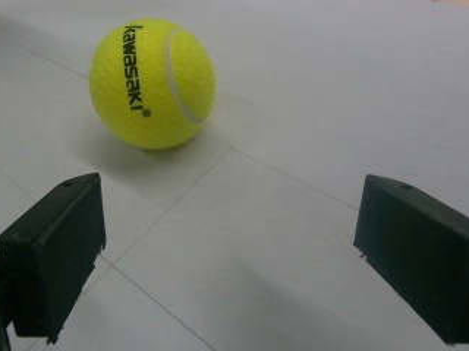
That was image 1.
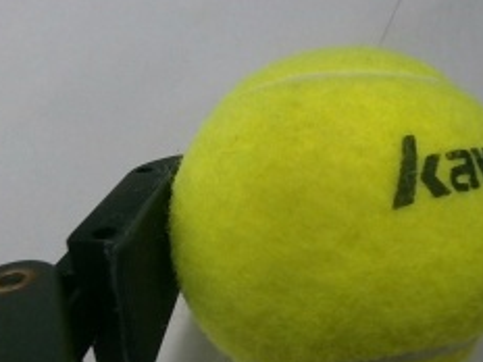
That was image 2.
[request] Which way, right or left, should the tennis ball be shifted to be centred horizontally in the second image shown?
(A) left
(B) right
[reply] (A) left
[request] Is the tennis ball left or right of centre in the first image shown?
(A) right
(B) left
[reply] (B) left
